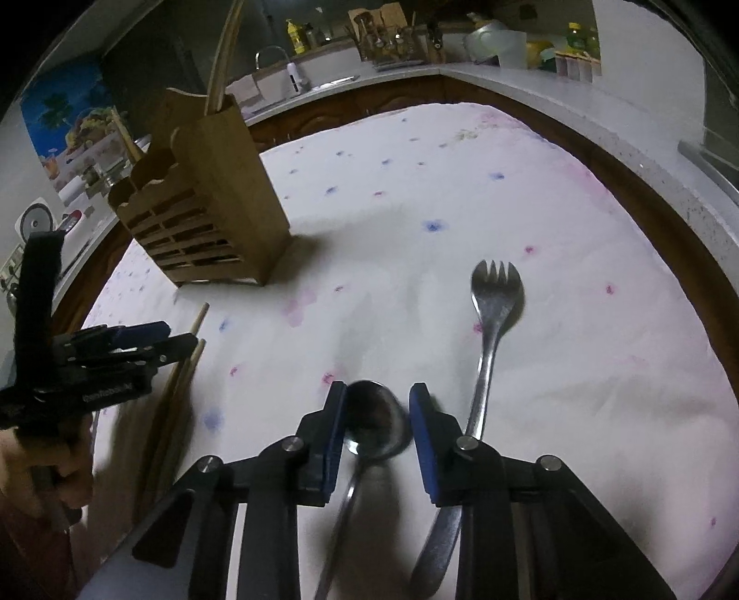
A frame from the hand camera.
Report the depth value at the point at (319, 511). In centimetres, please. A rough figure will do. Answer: Approximately 10cm.
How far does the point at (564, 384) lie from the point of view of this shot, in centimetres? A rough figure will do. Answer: Its depth is about 11cm.
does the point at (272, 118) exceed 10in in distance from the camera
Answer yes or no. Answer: yes
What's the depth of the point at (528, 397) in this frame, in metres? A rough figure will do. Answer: 0.11m from the camera.
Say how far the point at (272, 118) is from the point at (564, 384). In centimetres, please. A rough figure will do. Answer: Around 132cm, point to point.
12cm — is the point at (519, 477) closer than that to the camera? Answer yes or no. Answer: yes
